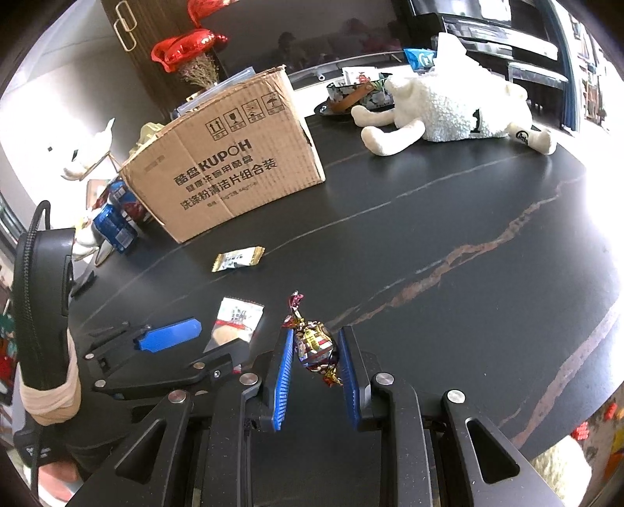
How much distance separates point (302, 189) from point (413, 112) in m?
0.193

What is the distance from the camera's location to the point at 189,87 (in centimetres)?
115.7

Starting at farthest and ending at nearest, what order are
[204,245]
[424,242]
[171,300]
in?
[204,245]
[171,300]
[424,242]

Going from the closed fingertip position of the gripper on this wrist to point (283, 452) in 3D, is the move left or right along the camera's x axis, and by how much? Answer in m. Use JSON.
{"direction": "left", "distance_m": 0.022}

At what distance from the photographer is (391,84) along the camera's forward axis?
0.822 ft

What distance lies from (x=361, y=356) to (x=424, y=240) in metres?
0.140

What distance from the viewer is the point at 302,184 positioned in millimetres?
283

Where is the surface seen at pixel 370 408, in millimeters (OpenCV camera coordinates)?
(17, 45, 66)

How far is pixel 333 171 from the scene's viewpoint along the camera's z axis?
30.0 centimetres

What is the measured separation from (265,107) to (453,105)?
0.238 metres

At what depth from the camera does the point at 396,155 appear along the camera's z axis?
28.3 cm

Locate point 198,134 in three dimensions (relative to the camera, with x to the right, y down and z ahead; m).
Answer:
(-0.125, -0.143, 0.204)

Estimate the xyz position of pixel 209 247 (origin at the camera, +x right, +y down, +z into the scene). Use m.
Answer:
(-0.136, -0.027, 0.286)

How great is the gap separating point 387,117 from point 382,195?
8.12 inches

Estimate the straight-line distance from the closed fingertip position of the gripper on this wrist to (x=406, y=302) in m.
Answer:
0.075

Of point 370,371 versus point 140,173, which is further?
point 140,173

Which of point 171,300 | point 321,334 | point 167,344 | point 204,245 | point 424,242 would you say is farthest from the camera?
point 204,245

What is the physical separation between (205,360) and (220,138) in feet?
0.709

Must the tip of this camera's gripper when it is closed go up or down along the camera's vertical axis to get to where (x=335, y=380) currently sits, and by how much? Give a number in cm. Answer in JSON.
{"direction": "down", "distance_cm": 2.1}

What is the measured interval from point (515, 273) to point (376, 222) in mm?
137

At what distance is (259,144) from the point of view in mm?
232

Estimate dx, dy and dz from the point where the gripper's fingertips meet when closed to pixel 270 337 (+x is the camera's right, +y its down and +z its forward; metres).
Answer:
(-0.037, 0.018, 0.054)

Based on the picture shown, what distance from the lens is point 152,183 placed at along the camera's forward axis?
232 millimetres

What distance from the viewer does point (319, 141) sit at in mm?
381

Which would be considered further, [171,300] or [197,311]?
[171,300]

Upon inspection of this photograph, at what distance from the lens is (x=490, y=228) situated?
17.5 cm
